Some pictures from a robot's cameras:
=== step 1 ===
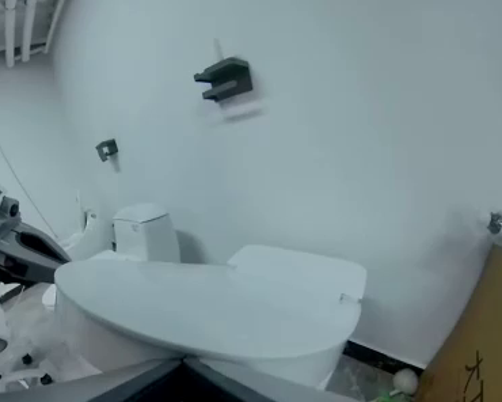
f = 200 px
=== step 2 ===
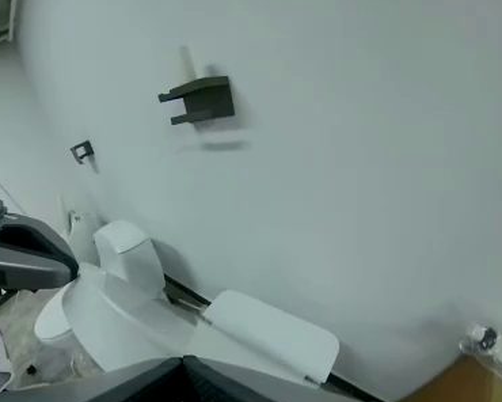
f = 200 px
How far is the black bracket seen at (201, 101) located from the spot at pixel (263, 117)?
187 mm
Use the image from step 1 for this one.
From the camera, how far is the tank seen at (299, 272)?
562 mm
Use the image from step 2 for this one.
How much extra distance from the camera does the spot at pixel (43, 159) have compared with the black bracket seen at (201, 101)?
966 mm
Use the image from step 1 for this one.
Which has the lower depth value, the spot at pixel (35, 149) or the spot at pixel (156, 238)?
the spot at pixel (156, 238)
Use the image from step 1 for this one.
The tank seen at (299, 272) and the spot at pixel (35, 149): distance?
2694 mm
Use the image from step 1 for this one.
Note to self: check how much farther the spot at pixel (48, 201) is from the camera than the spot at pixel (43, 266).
1443 mm
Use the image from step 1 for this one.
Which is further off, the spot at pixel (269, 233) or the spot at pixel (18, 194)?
the spot at pixel (18, 194)
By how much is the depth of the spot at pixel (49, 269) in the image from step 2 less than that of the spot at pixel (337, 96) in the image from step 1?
488 mm
